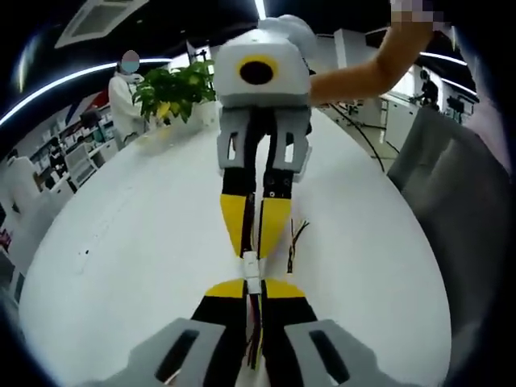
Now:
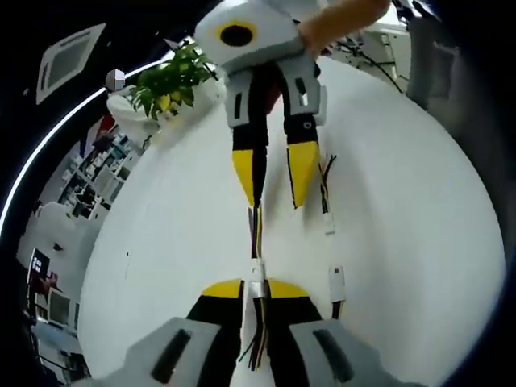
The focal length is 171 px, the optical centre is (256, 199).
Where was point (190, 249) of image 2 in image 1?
[155, 272]
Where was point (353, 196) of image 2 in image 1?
[315, 261]
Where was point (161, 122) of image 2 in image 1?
[151, 125]
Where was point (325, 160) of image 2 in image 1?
[297, 223]
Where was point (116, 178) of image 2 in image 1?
[89, 160]
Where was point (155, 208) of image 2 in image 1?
[123, 215]
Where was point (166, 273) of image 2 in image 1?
[126, 287]
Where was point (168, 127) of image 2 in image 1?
[156, 134]
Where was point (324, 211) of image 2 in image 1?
[288, 271]
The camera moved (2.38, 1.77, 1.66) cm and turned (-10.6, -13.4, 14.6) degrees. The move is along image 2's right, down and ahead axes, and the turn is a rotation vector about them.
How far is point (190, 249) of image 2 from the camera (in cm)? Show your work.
In image 1: (155, 272)
Lens distortion: too large to triangulate
Estimated depth ≈ 20.4 cm
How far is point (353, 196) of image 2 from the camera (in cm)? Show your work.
In image 1: (315, 261)
Lens distortion: too large to triangulate
Estimated depth ≈ 14.1 cm
